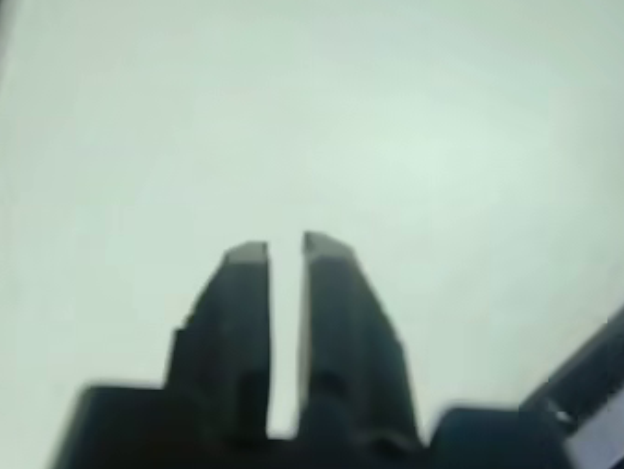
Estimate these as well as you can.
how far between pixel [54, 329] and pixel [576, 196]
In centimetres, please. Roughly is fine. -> About 35 centimeters.
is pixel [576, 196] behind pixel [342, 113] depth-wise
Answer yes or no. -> No.
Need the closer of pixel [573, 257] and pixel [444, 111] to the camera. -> Pixel [573, 257].
